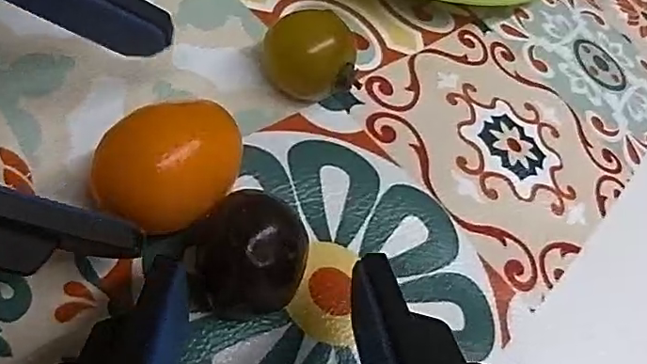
- To move the green round fruit at pixel (309, 52) onto the spot where the dark fruit at pixel (253, 249) is, which way and how far in camera left/right, up/down and forward/back? Use cm.
= left: 1.5, then down: 4.6, then back: 4.6
- Is the green round fruit at pixel (309, 52) broader than 5 centimetres? True or false?
= false
